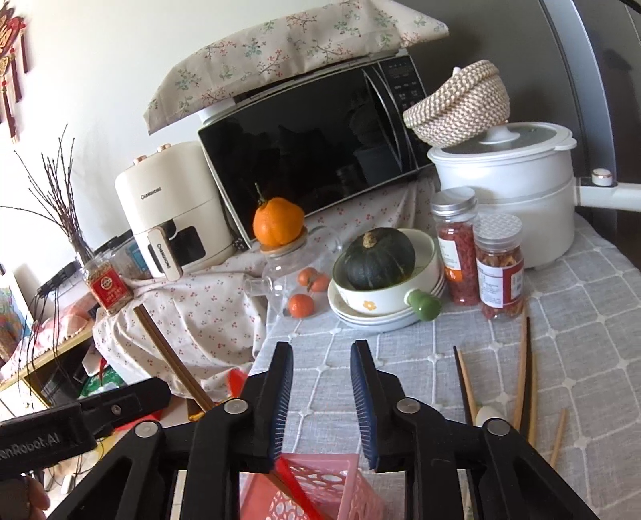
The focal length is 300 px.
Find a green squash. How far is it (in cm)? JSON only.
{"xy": [381, 259], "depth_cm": 36.6}
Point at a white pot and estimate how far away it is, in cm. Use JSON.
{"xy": [519, 172], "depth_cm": 28.4}
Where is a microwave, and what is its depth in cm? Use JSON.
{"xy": [319, 138], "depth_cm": 52.5}
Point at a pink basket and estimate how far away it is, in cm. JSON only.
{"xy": [332, 481], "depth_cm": 16.7}
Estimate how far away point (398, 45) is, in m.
0.44
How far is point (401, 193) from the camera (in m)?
0.63
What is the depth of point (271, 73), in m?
0.43
